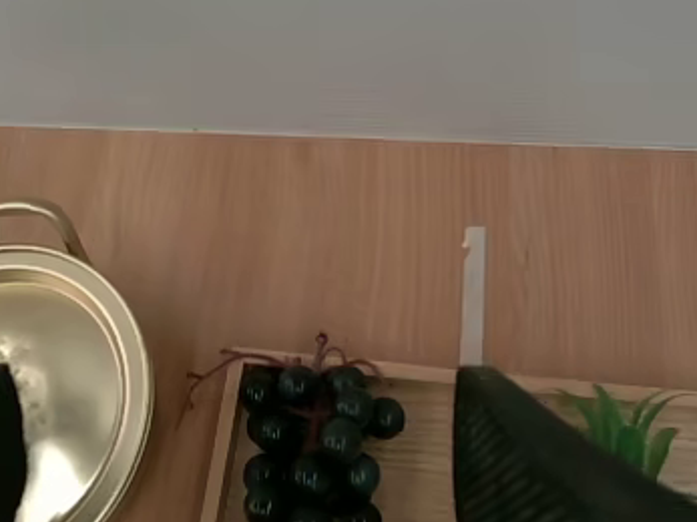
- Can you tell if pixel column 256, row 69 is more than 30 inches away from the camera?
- No.
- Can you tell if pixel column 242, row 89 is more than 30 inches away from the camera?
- No.
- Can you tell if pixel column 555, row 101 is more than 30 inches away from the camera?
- No.
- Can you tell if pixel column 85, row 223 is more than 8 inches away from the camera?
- Yes.
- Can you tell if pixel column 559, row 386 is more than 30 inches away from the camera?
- No.
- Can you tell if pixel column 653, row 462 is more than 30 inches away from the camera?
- No.
